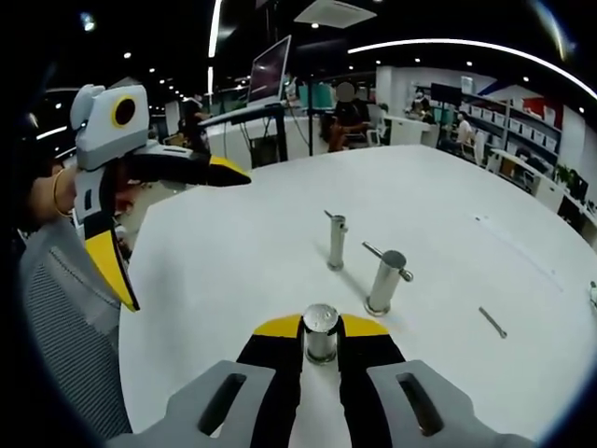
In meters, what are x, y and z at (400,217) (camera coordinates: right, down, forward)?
(0.144, -0.015, 0.295)

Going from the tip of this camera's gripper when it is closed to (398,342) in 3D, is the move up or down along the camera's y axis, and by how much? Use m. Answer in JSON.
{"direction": "down", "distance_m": 0.037}

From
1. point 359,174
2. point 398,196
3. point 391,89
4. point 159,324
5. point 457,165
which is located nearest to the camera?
point 159,324

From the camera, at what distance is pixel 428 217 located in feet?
0.958

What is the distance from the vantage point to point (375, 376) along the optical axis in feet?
0.159

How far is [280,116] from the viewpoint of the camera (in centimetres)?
70.0

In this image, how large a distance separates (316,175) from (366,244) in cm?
32.0

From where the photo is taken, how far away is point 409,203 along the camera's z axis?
0.334m

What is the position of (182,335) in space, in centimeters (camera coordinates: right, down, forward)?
(-12.5, 10.5, 14.0)

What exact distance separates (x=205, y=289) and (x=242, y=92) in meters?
5.399

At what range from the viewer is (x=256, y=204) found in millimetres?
342

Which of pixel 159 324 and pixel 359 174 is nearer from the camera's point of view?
pixel 159 324

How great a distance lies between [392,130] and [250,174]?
3455mm

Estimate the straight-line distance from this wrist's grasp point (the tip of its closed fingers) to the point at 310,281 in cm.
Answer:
7.7

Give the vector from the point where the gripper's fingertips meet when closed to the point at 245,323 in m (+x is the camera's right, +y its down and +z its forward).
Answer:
(-0.064, 0.027, 0.035)

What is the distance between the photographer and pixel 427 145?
311.4 cm

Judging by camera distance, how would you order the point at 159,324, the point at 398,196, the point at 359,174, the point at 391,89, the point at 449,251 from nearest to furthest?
the point at 159,324 → the point at 449,251 → the point at 398,196 → the point at 359,174 → the point at 391,89

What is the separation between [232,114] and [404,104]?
6141mm

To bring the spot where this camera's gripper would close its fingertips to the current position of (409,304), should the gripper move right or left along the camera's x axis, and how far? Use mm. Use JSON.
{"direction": "right", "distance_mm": 93}

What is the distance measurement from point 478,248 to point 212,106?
17.827 feet

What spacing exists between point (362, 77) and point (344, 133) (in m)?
4.444

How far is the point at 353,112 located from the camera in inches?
79.58

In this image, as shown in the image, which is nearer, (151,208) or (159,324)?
(159,324)

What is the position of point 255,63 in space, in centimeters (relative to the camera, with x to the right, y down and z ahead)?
(-24.6, -71.6, 61.9)

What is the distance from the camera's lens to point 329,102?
1.544 m

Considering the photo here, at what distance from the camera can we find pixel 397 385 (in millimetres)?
43

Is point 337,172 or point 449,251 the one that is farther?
point 337,172
